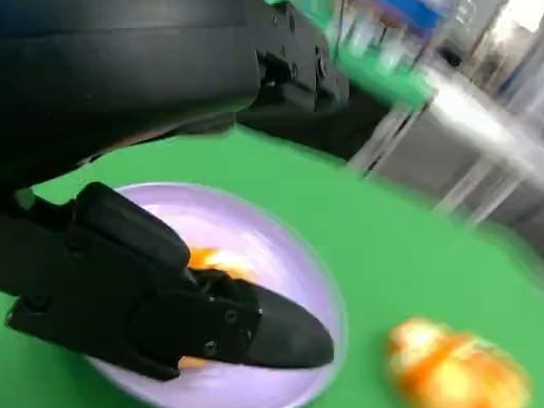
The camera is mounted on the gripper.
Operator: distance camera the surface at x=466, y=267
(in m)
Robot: Estimated at 0.55 m.
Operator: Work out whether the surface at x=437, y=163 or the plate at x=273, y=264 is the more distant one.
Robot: It's the surface at x=437, y=163.
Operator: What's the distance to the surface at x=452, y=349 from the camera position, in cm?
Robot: Depth: 32 cm.
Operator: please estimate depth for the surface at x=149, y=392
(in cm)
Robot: It's about 21 cm away.
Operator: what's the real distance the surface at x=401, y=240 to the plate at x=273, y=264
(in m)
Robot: Looks like 0.23 m.
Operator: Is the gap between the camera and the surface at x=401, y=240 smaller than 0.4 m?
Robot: no
